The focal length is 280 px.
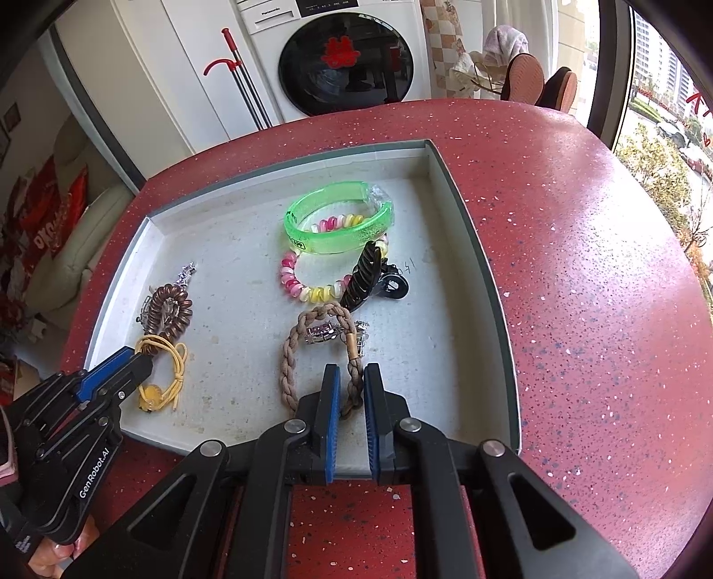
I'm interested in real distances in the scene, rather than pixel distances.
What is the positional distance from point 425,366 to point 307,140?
0.952ft

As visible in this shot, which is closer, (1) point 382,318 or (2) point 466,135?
(1) point 382,318

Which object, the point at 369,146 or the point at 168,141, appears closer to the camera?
the point at 369,146

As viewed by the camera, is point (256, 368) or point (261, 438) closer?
point (261, 438)

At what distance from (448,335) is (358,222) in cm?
9.4

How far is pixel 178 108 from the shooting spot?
61.0 cm

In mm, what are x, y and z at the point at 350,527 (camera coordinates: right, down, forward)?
(1, 110, 102)

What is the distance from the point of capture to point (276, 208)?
21.8cm

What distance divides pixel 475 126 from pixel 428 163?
0.140 metres

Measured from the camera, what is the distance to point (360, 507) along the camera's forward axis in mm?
106

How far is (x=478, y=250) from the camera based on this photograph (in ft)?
0.400

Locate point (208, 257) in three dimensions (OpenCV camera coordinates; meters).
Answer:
(-0.119, -0.040, 0.208)

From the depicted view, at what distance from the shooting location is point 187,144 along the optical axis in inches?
27.28

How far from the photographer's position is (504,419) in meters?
0.090

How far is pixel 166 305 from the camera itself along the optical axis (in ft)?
0.576

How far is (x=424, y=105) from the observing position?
28.5 centimetres

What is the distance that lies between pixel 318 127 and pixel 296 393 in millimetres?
323
